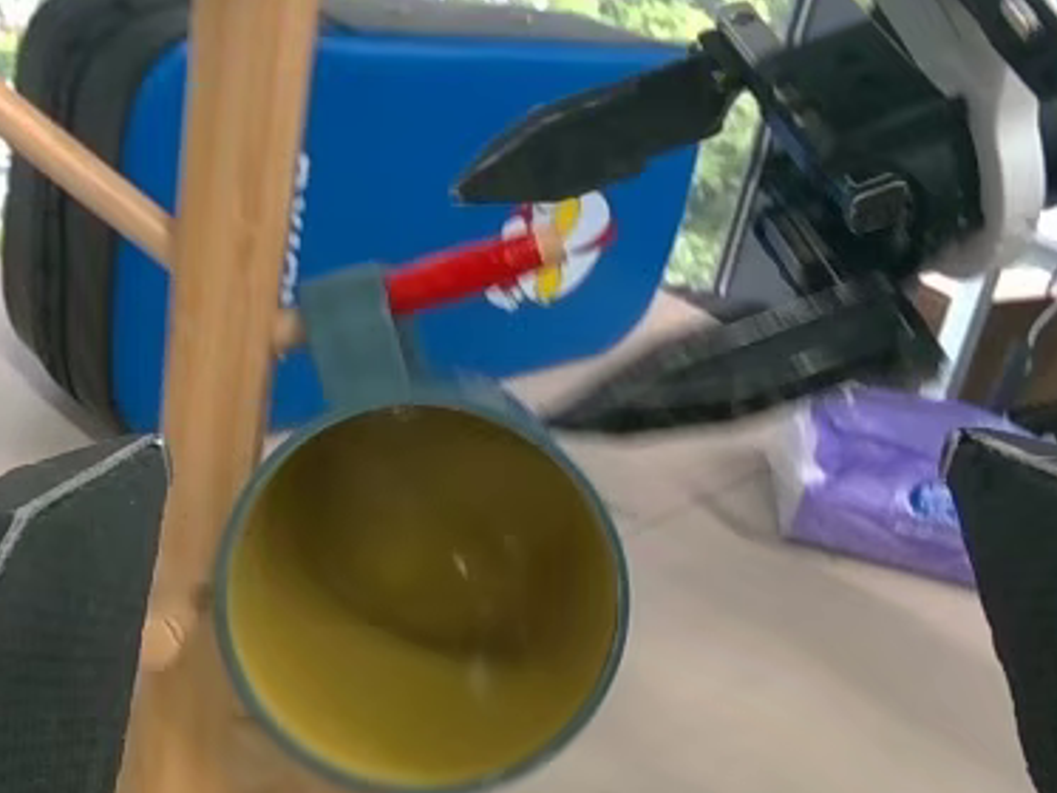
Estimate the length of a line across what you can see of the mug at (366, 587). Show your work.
Real size ≈ 8.0 cm
Endpoints: (251, 710), (531, 414)
Size in pixels = √((531 - 251)² + (710 - 414)²) = 407 px
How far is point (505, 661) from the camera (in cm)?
25.2
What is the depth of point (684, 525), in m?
0.54
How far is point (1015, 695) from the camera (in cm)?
9.1
